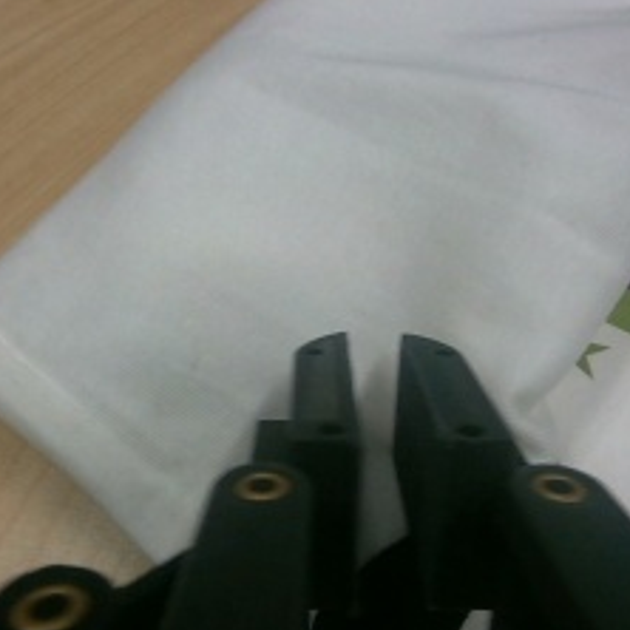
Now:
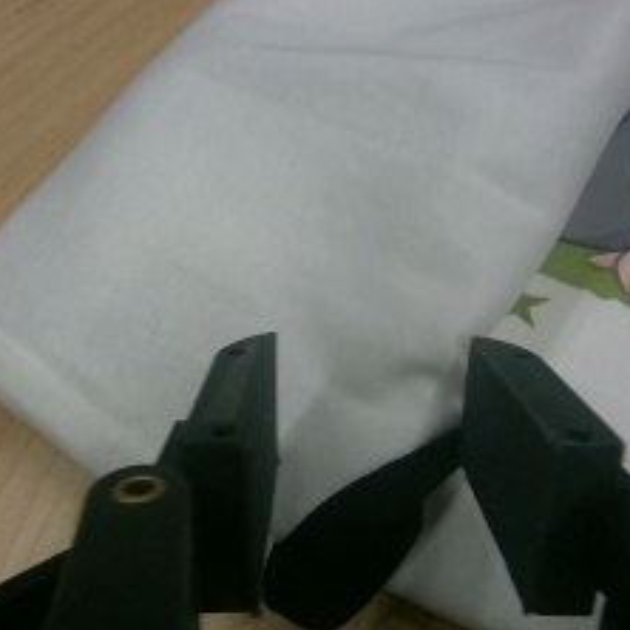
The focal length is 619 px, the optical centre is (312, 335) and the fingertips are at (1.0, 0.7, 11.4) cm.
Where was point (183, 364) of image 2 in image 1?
[224, 404]
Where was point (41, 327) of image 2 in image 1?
[68, 353]
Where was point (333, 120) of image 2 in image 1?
[384, 141]
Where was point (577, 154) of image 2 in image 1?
out of view
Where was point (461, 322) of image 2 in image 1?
[523, 376]
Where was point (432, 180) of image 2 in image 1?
[497, 217]
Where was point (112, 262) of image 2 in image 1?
[148, 286]
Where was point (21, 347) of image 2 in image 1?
[46, 374]
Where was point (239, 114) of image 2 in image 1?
[283, 128]
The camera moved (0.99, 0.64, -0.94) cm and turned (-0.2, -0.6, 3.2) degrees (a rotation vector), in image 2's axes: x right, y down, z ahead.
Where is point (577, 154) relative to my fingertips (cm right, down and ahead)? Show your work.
In image 1: out of view, so can't triangulate
Depth: about 14.4 cm
Right of the camera = (x - centre x) * depth / focal length = (577 - 312) * 14.4 / 619 = 6.2 cm
Down from the camera = (y - centre y) * depth / focal length = (154 - 335) * 14.4 / 619 = -4.2 cm
Offset = (right, down, depth) - fingertips = (6.2, -4.2, 14.4) - (1.0, 0.7, 11.4) = (5.2, -4.9, 3.0) cm
Would the fingertips close on that exact spot? no
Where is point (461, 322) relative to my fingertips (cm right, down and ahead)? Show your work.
In image 1: (523, 376)
Lens distortion: small
With the camera's turn undone = (523, 376) rotated by (0.2, 0.6, -3.2) degrees = (532, 362)
Parallax in x = 532 - 461 = 71 px
Pixels from centre = 532 - 312 = 220 px
Depth = (focal length * move right - pixels from centre * move ahead) / parallax = (619 * 0.99 - 220 * (-0.94)) / 71 = (612.81 - (-206.8)) / 71 = 819.61 / 71 = 11.5 cm
Right of the camera = (x - centre x) * depth / focal length = (461 - 312) * 11.5 / 619 = 2.8 cm
Down from the camera = (y - centre y) * depth / focal length = (322 - 335) * 11.5 / 619 = -0.2 cm
Offset = (right, down, depth) - fingertips = (2.8, -0.2, 11.5) - (1.0, 0.7, 11.4) = (1.8, -0.9, 0.1) cm
Would the fingertips close on that exact spot? yes
